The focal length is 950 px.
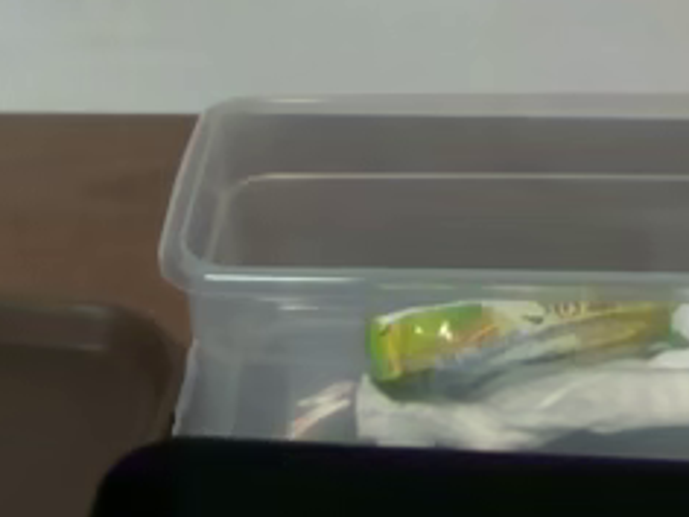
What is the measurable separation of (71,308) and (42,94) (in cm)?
25.4

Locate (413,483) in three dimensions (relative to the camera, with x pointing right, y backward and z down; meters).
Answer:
(0.020, -0.295, 0.068)

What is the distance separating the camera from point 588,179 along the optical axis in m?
0.386

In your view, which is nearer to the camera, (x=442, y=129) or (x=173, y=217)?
(x=173, y=217)

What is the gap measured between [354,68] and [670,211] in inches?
10.06

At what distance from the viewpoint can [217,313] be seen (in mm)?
275

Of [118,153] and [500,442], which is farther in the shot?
[118,153]

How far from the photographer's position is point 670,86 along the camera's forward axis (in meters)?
0.598

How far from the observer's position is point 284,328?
10.89 inches

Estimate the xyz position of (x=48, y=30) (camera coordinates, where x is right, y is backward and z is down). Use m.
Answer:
(-0.189, -0.583, -0.145)

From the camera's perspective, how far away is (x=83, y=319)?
0.401 m

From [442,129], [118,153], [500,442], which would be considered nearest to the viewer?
[500,442]

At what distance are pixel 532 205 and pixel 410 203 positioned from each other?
4.9 centimetres

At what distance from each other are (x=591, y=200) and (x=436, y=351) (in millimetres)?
107

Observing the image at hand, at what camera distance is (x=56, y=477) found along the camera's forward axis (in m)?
0.333

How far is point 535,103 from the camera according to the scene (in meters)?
0.377

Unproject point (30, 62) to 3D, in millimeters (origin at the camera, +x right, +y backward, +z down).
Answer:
(-204, -594, -127)

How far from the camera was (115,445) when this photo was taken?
0.347 meters

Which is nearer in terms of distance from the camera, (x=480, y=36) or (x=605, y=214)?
(x=605, y=214)

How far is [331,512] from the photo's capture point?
0.986ft

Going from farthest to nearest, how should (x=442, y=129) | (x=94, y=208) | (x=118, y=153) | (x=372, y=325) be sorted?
(x=118, y=153)
(x=94, y=208)
(x=442, y=129)
(x=372, y=325)

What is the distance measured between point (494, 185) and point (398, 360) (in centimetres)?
10.1

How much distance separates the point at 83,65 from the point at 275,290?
38.4 cm
